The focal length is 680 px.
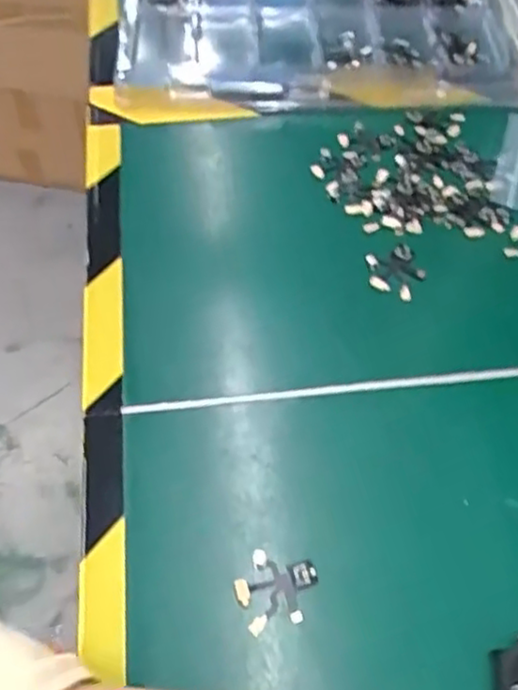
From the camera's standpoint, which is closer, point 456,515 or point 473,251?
point 456,515

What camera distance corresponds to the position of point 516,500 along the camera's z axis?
310 millimetres

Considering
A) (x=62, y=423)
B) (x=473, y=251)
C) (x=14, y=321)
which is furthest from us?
(x=14, y=321)

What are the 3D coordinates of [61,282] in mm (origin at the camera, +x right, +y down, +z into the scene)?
(-422, -131, 1472)

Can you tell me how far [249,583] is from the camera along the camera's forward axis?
0.942ft

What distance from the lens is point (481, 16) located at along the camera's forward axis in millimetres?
517

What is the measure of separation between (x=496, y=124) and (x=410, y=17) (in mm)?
120

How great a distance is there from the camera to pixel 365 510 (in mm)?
306

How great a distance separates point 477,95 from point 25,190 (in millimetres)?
1327

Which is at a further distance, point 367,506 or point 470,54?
point 470,54

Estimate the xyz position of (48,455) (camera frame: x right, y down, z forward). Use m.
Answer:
(-0.363, 0.192, 1.175)

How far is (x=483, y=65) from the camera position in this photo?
0.487 meters

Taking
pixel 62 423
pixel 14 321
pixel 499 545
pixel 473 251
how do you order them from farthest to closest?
pixel 14 321
pixel 62 423
pixel 473 251
pixel 499 545

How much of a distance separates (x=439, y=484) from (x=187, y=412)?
125mm

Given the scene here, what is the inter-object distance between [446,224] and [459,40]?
0.171m

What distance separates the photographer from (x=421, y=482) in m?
0.311

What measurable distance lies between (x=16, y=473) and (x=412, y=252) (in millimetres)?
955

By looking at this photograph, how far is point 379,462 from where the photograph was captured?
316 mm

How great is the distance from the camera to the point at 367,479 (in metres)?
0.313

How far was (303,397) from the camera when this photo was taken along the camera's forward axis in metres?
0.340

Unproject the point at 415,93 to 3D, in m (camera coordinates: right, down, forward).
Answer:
(0.106, -0.170, 0.471)

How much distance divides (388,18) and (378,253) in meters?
0.226

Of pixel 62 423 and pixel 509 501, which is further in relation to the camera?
pixel 62 423
